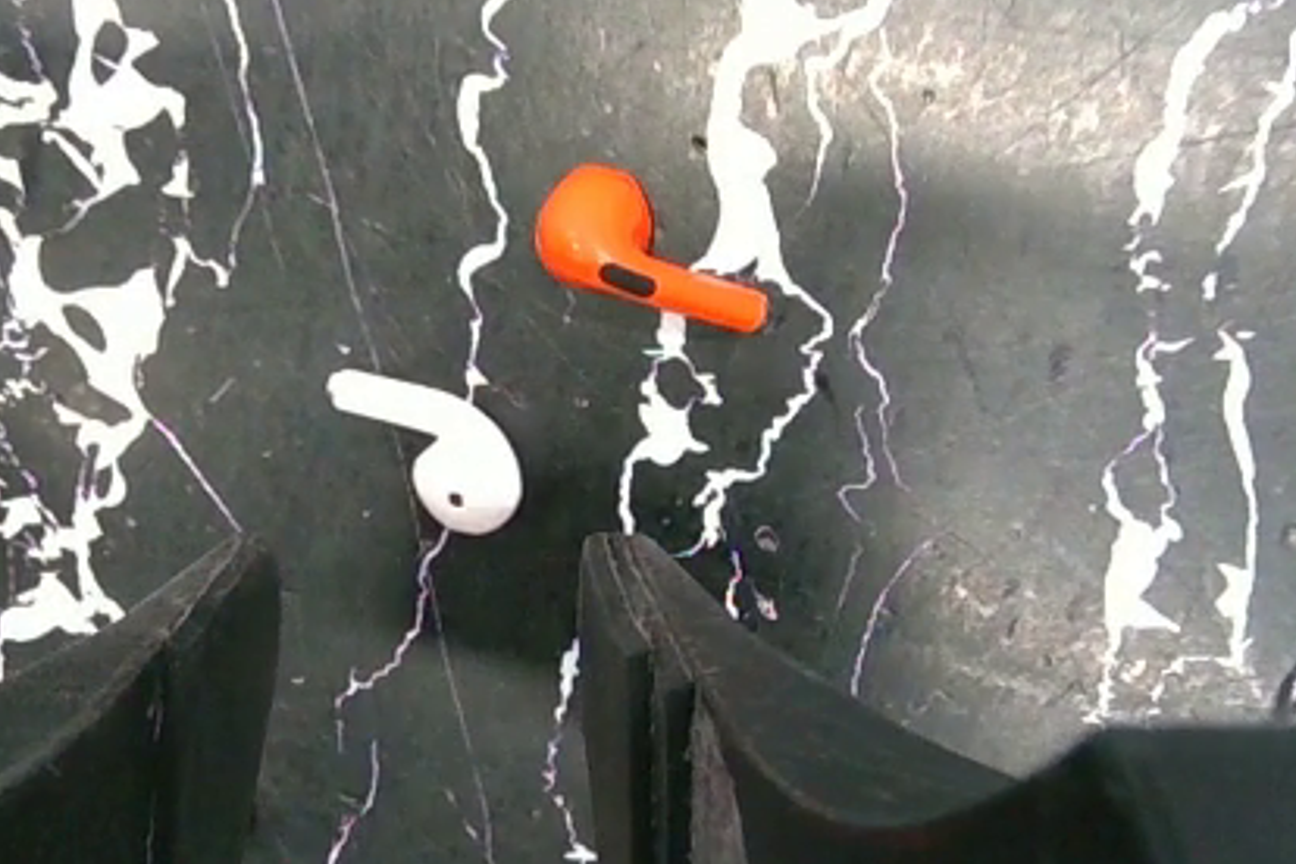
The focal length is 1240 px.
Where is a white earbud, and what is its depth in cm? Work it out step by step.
Location: (468, 471)
Opposite edges: (383, 376), (505, 518)
Size in the image = sqrt((505 - 383)**2 + (518 - 376)**2) = 187 px
Actual size ~ 2.8 cm
Distance from the camera = focal length * actual size / size in the image = 1240 * 2.8 / 187 = 18.6 cm
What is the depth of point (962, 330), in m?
0.164
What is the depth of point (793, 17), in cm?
16.3
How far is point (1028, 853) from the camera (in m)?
0.042
